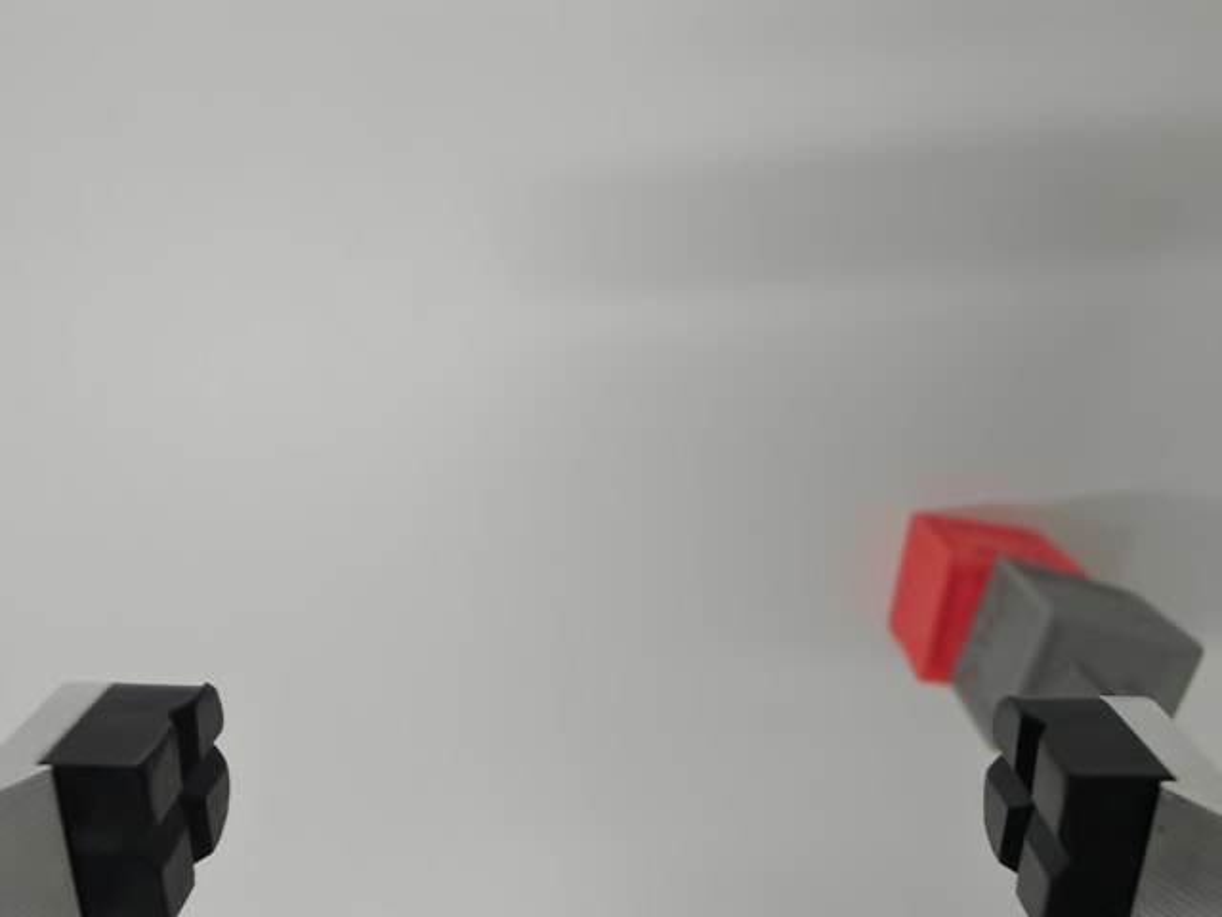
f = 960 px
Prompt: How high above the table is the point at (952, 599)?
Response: Its height is 51 mm.

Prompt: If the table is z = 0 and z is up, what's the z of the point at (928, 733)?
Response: Its height is 0 mm.

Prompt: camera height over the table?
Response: It's 407 mm up.

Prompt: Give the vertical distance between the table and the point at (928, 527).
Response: It's 18 mm up.

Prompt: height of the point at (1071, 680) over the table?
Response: It's 104 mm up.

